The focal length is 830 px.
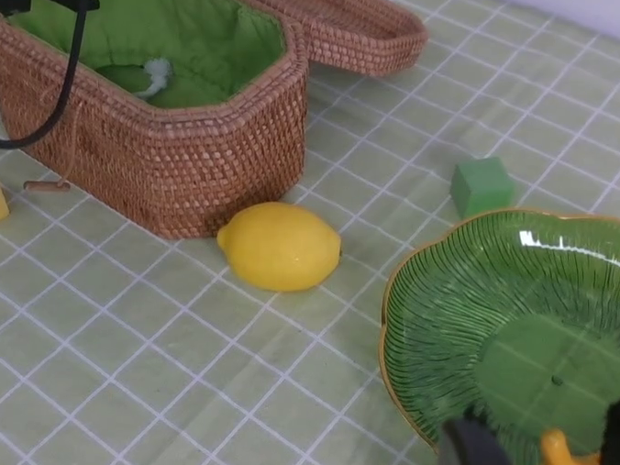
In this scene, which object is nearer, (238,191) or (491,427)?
(491,427)

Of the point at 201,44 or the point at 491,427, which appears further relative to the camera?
the point at 201,44

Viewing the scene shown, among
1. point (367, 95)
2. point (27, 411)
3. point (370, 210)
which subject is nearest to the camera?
point (27, 411)

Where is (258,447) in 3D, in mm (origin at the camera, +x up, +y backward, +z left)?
(-142, -544, 34)

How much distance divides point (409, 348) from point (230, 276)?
0.489ft

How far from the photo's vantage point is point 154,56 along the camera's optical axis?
0.762 m

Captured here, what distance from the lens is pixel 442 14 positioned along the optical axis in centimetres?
87.5

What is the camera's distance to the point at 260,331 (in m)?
0.607

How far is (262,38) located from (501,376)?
0.315 m

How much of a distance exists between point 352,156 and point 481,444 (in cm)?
63.6

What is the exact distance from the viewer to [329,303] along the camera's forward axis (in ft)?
2.055

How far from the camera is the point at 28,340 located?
0.593 meters

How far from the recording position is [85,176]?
675mm

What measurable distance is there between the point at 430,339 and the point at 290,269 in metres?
0.111

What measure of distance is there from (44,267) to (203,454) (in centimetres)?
20.9

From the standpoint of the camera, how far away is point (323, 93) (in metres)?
0.789

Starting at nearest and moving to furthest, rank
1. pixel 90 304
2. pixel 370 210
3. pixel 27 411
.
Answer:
pixel 27 411
pixel 90 304
pixel 370 210

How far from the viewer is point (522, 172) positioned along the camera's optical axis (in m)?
0.723

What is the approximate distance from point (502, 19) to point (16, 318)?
55.8cm

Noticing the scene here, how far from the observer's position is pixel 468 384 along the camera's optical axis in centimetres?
58.1

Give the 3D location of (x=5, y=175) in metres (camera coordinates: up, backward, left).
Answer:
(0.050, -0.707, 0.264)

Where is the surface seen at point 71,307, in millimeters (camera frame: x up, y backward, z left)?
(-57, -615, 180)

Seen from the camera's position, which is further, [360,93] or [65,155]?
[360,93]
